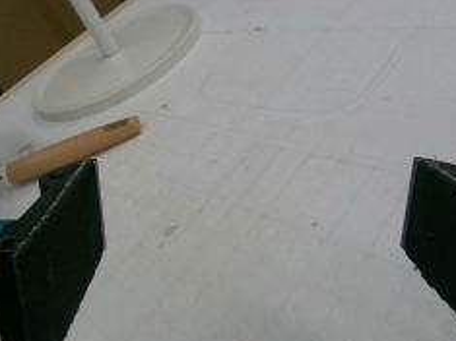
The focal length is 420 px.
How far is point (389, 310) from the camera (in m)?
0.16
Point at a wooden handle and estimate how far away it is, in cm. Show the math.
Location: (99, 138)
Opposite edges: (6, 176), (139, 121)
Apparent size = sqrt((139 - 6)**2 + (176 - 121)**2) = 144 px
Physical size ~ 12.1 cm
Distance from the camera = focal length * physical size / apparent size = 420 * 12.1 / 144 = 35.3 cm
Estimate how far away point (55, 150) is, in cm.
34.2
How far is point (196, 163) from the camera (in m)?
0.28
